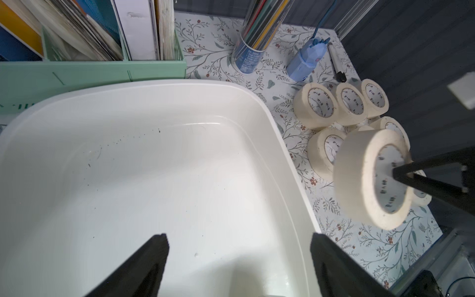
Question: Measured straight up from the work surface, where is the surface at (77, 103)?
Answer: 3.3 in

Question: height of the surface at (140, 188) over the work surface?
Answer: 0.0 in

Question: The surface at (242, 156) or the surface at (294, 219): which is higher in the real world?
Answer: the surface at (294, 219)

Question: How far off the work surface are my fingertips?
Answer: 8.0 in

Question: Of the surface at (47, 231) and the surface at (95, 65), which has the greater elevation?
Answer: the surface at (95, 65)

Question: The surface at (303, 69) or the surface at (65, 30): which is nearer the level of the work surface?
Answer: the surface at (303, 69)

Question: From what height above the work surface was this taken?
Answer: 12.0 in

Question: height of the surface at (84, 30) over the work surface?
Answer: 4.2 in

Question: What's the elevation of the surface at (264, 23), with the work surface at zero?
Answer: 4.8 in

